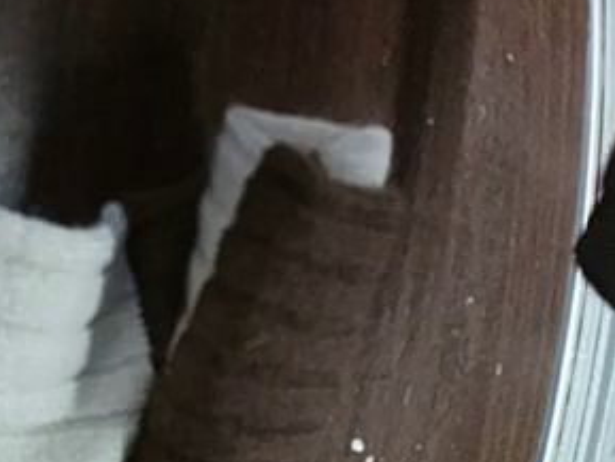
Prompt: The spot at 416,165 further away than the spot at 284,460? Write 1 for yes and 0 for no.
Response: 1

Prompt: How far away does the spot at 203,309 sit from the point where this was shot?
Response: ~8.2 centimetres

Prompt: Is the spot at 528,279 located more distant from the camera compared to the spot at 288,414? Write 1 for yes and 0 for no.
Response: 1

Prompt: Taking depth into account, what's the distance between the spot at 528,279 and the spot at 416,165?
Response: ~7.8 centimetres

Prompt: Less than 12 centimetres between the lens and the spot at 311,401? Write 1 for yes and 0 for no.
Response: 1

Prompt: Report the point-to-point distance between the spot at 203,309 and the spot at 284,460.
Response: ~2.2 centimetres

